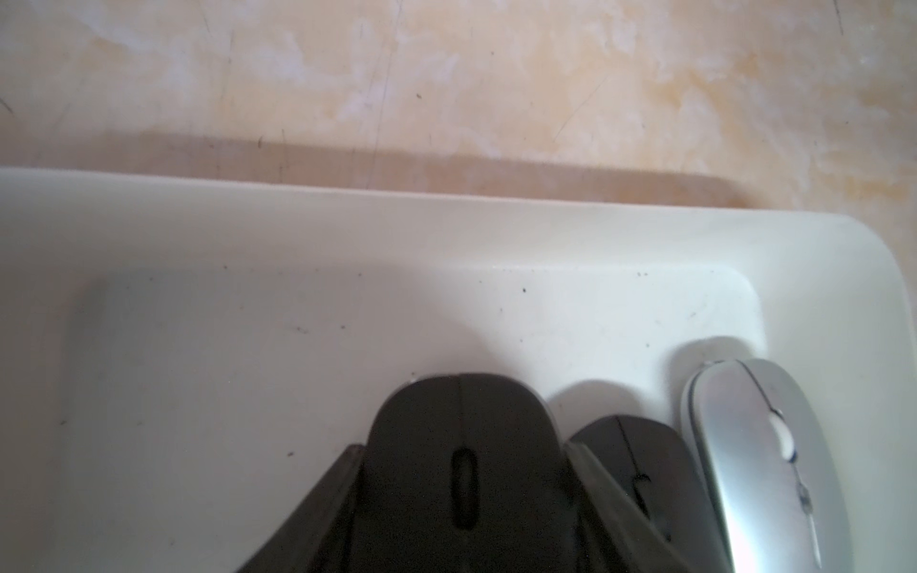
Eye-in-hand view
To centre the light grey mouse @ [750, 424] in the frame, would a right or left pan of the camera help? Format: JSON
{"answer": "right"}
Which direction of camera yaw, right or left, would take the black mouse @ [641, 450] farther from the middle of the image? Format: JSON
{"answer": "left"}
